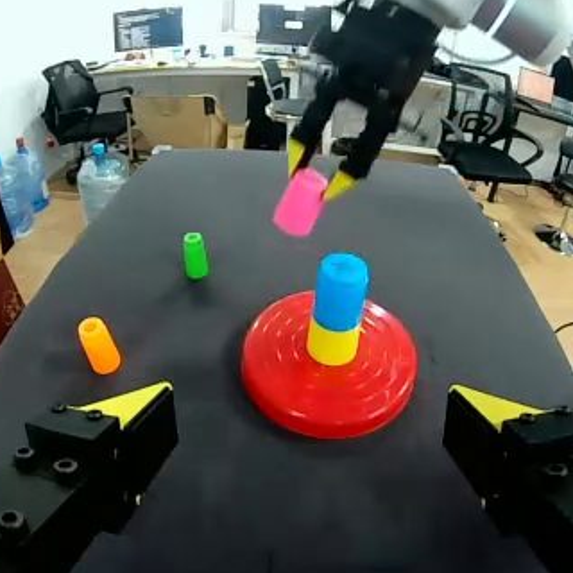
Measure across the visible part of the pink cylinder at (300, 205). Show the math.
True span ~ 6.4 cm
Edges: (287, 233), (317, 172)
Span in the image = sqrt((317 - 287)**2 + (233 - 172)**2) = 68 px
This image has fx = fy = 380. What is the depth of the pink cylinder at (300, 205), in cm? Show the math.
Depth = focal length * true span / span in the image = 380 * 6.4 / 68 = 35.8 cm
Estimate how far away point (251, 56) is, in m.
2.618
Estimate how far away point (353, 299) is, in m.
0.306
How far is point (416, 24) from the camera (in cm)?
24.9
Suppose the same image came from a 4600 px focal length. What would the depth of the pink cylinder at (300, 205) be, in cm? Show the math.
Depth = focal length * true span / span in the image = 4600 * 6.4 / 68 = 432.9 cm
